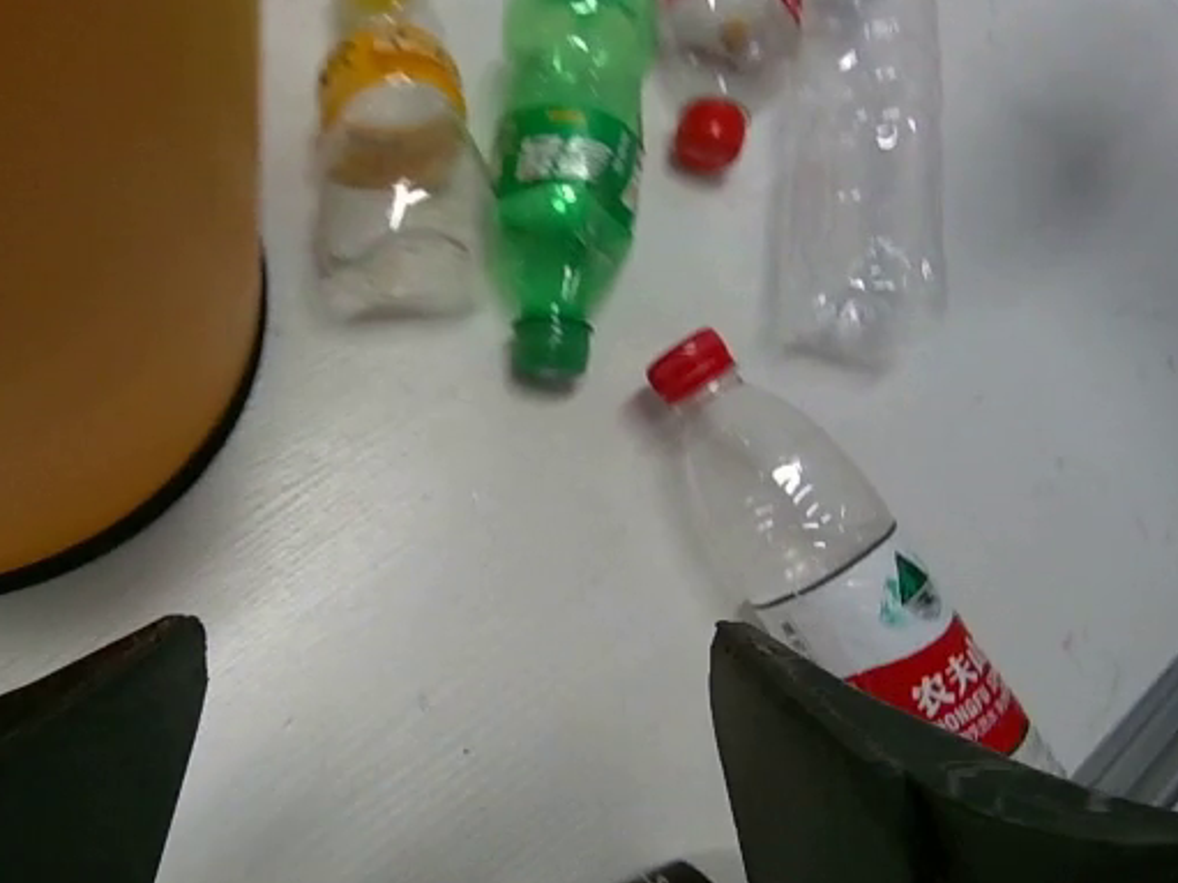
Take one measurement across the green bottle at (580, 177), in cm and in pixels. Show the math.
Real size: about 5.6 cm
Endpoints: (497, 171), (639, 182)
Size in the image = sqrt((639 - 497)^2 + (182 - 171)^2) = 142 px
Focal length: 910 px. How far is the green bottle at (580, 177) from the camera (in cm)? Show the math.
Distance = focal length * real size / size in the image = 910 * 5.6 / 142 = 35.9 cm
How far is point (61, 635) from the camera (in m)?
0.309
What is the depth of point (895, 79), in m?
0.456
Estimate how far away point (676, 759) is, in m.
0.356
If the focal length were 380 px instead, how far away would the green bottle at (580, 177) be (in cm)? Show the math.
Distance = focal length * real size / size in the image = 380 * 5.6 / 142 = 15.0 cm
